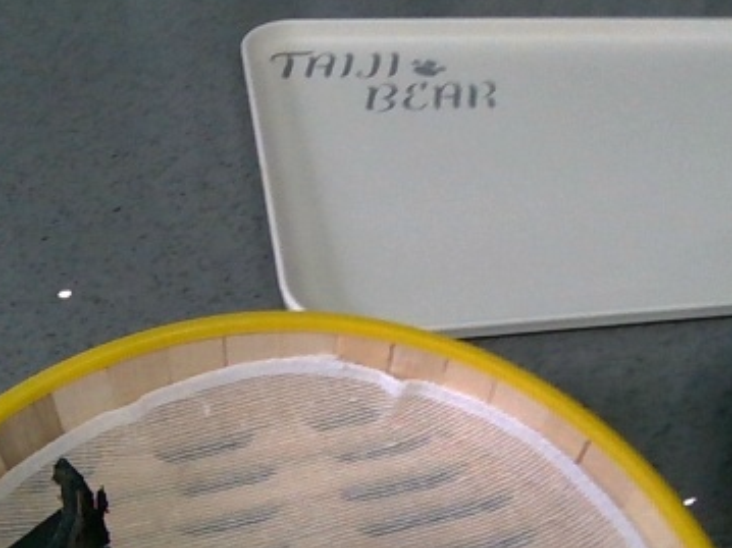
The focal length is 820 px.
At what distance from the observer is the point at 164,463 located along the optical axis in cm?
23.5

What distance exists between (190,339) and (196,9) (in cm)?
37.1

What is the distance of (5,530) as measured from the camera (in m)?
0.21

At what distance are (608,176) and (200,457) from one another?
0.944 ft

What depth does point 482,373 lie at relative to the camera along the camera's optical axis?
0.23 meters

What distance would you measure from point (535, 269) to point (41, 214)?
225 mm

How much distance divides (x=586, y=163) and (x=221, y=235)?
204 mm

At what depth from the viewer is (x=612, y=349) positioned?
1.096 feet

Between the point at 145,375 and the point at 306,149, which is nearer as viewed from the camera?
the point at 145,375

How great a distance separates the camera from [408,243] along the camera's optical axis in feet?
1.24

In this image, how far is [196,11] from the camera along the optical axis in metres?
0.54

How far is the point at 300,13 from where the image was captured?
0.55 metres

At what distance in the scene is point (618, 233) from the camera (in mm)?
396

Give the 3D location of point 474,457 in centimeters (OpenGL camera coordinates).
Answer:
(3.2, -5.5, -24.1)

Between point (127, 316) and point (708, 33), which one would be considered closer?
point (127, 316)

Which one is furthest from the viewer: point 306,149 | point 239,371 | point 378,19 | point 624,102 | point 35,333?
point 378,19

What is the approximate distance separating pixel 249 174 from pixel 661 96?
26.6 centimetres

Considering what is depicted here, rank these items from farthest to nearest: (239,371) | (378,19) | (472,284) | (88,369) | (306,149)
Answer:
(378,19), (306,149), (472,284), (239,371), (88,369)

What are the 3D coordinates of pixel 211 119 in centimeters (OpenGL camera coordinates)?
(-8.3, 8.3, -44.8)

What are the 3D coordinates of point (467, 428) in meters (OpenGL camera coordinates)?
(0.031, -0.047, -0.243)

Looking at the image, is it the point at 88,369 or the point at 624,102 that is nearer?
the point at 88,369

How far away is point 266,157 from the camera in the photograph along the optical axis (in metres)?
0.42

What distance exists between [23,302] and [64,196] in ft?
0.24
